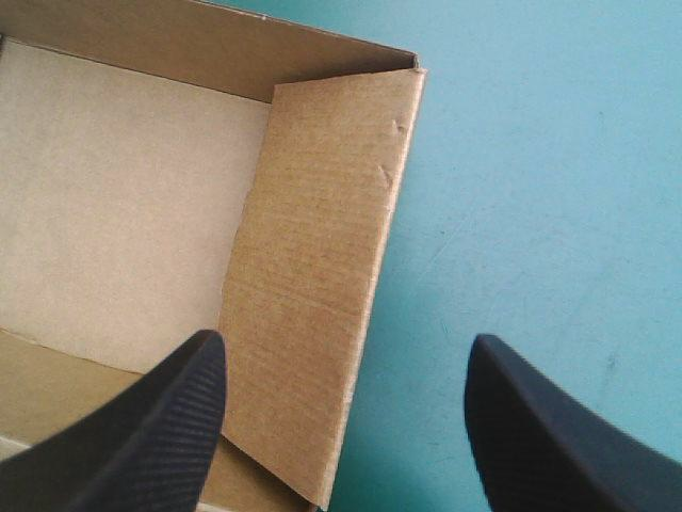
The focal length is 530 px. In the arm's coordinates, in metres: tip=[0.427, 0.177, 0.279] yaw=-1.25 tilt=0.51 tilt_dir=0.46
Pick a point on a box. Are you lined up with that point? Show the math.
Box: pixel (203, 155)
Going straight down, the gripper lands at: (358, 344)
Gap right in the image ≈ -0.098 m
Gap up in the image ≈ 0.103 m
Image right, in the arm's axes = (cos(yaw), sin(yaw)) = (cos(-1.25), sin(-1.25)) = (0.315, -0.949)
Image up, in the arm's axes = (-sin(yaw), cos(yaw)) = (0.949, 0.315)
Move = gap right · image right + gap up · image up = -0.098 · (0.315, -0.949) + 0.103 · (0.949, 0.315) = (0.067, 0.125) m
Goal = tip + move = (0.427, 0.177) + (0.067, 0.125) = (0.494, 0.302) m
Length of the move = √(0.067² + 0.125²) = 0.142 m
Lined up (within 0.02 m)? 0.142 ≥ 0.02, so no
